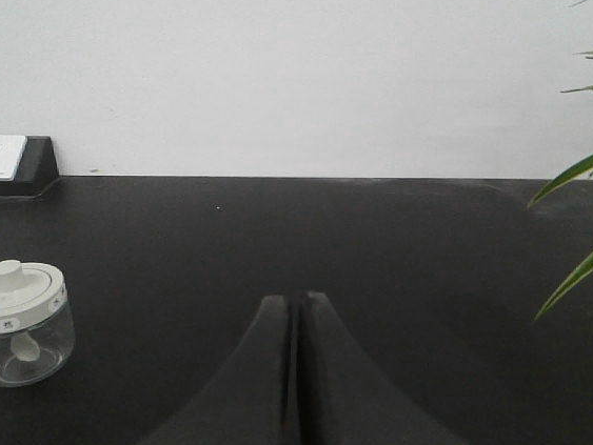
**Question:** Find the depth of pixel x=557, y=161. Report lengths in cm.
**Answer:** approximately 90.3 centimeters

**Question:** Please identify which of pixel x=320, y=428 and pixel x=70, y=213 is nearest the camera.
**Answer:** pixel x=320, y=428

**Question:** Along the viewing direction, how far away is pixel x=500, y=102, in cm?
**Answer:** approximately 84.9 centimeters

